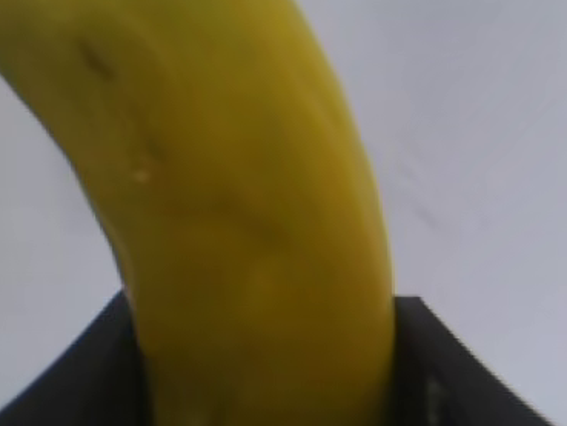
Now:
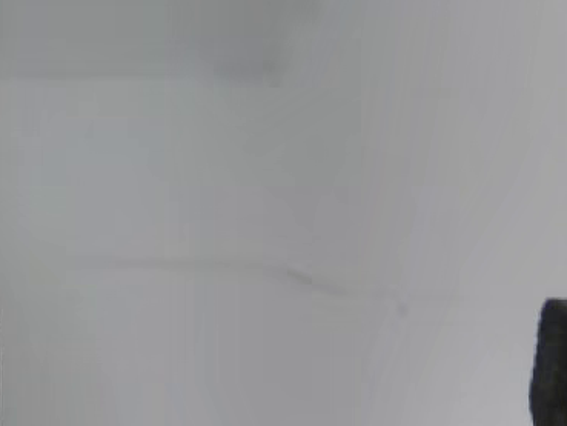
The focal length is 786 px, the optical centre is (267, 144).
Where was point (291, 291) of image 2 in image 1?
[403, 212]
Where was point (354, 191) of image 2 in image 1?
[485, 146]
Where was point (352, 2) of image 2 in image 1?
out of view
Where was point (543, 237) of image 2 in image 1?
out of view
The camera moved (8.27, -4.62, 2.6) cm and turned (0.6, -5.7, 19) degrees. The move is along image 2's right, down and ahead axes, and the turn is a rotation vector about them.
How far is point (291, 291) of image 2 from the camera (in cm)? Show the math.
Same point in image 1: (403, 212)
Lens distortion: small
Corrected for the turn = (403, 212) rotated by (-0.6, 5.7, -19) degrees = (501, 160)
Disparity in x = 501 - 291 = 210 px
Pixels from centre = 501 - 267 = 234 px
Depth = (focal length · move right - pixels from centre · move ahead) / disparity = (786 · 8.27 - 234 · 2.6) / 210 = (6500.22 - 608.4) / 210 = 5891.82 / 210 = 28.1 cm
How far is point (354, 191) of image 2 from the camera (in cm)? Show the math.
Same point in image 1: (485, 146)
Lens distortion: small
Corrected for the turn = (485, 146) rotated by (-0.6, 5.7, -19) degrees = (560, 68)
Disparity in x = 560 - 354 = 206 px
Pixels from centre = 560 - 267 = 293 px
Depth = (focal length · move right - pixels from centre · move ahead) / disparity = (786 · 8.27 - 293 · 2.6) / 206 = (6500.22 - 761.8) / 206 = 5738.42 / 206 = 27.9 cm
